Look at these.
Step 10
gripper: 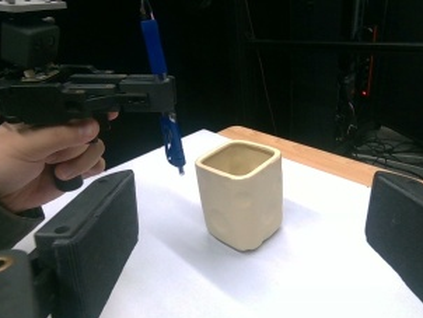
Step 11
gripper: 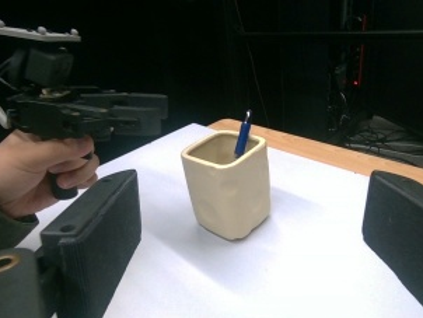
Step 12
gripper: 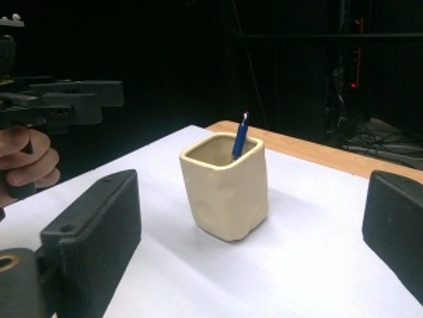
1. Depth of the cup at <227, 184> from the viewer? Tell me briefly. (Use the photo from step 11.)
Roughly 12.7 in.
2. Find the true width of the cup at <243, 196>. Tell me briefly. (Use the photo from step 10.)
3.9 in wide.
